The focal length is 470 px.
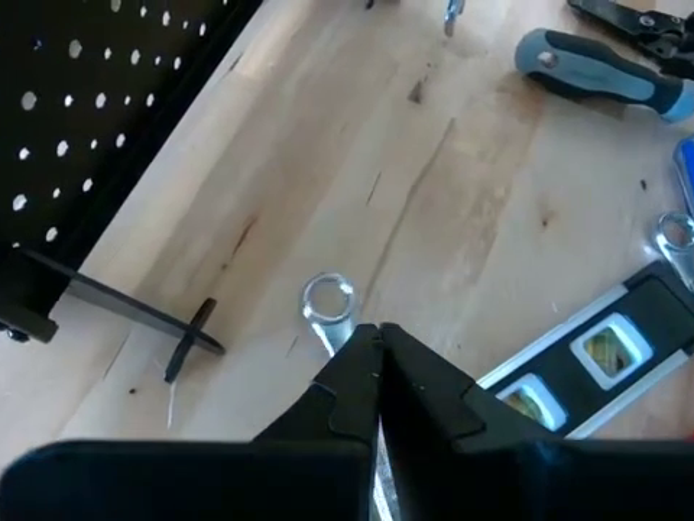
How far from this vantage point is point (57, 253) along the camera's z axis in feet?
0.583

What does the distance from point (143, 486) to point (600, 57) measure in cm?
29.7

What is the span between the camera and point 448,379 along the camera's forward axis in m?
0.076

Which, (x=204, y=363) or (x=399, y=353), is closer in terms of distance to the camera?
(x=399, y=353)

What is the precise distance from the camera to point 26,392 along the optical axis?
7.44 inches

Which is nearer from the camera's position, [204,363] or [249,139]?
[204,363]

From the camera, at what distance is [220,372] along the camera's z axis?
0.649 feet

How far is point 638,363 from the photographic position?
0.198 metres

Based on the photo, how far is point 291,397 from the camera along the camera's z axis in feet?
0.641

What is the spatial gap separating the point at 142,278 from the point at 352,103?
0.146m

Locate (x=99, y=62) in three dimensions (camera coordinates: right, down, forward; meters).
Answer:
(-0.093, -0.074, 0.173)

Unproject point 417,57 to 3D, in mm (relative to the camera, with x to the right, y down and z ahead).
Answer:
(42, -122, 283)

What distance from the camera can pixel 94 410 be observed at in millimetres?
188

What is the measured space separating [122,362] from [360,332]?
0.463 feet

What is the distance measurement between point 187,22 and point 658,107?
0.836ft

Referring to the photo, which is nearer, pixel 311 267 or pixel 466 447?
pixel 466 447

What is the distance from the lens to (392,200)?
0.785ft

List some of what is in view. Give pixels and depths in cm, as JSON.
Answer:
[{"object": "silver wrench", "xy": [328, 307], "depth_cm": 21.3}]
